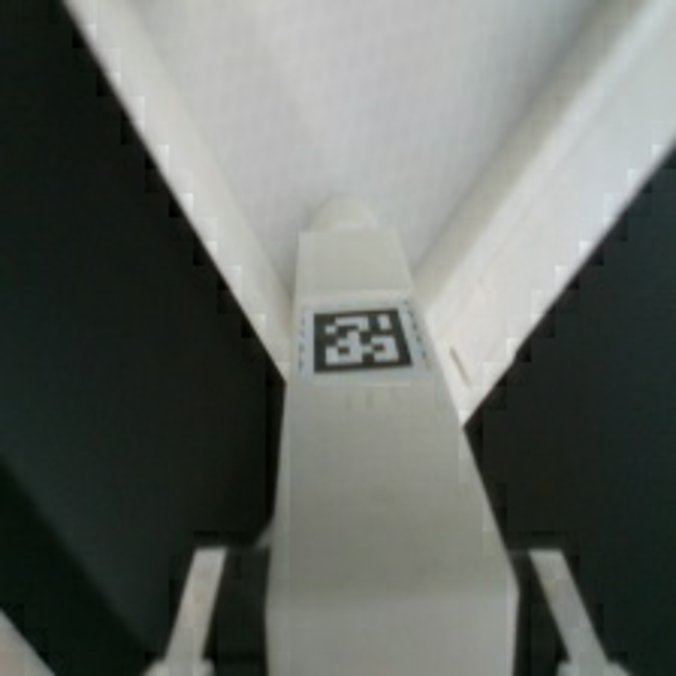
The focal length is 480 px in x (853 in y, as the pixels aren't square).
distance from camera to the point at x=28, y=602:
20.7 centimeters.
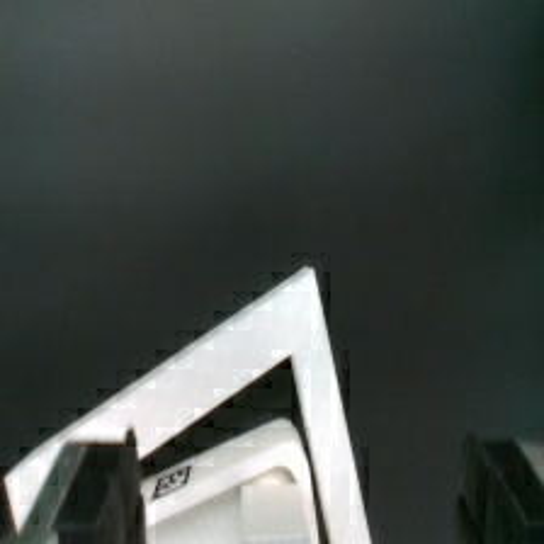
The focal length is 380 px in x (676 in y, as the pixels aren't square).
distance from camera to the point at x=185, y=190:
23.0 centimeters.
